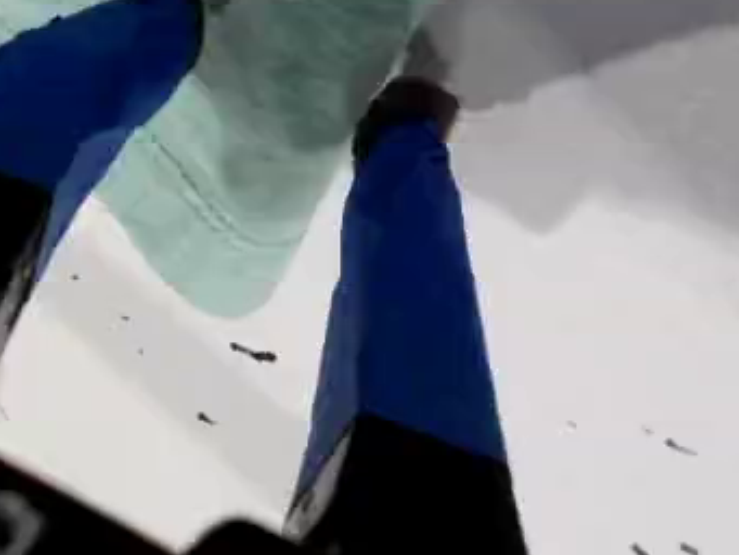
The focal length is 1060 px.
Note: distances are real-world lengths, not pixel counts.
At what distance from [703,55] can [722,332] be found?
0.158 feet

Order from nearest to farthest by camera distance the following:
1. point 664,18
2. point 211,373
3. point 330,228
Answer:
1. point 664,18
2. point 330,228
3. point 211,373

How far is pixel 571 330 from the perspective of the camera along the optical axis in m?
0.19

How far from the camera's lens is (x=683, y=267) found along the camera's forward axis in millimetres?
168

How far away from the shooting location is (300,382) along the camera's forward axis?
0.25m

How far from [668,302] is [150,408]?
17.3cm

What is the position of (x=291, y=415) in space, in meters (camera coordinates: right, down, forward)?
(-0.019, 0.033, 0.261)

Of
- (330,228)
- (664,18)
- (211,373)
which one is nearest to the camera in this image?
(664,18)

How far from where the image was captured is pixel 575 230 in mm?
175

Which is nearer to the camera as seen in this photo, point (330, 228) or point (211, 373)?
point (330, 228)

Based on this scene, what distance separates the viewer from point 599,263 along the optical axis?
0.18 meters

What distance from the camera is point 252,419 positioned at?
273mm

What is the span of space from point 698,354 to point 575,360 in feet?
0.08

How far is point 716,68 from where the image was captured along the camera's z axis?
144 mm

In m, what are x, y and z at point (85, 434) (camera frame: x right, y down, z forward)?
(-0.089, 0.049, 0.338)

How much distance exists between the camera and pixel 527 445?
21.5 centimetres

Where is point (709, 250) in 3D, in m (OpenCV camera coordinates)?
(0.052, -0.004, 0.163)

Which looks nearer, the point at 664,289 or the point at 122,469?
the point at 664,289

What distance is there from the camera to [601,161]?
0.539 feet

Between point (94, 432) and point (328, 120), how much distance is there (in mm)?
191

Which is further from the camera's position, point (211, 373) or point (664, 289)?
point (211, 373)

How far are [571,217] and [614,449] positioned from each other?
0.05m
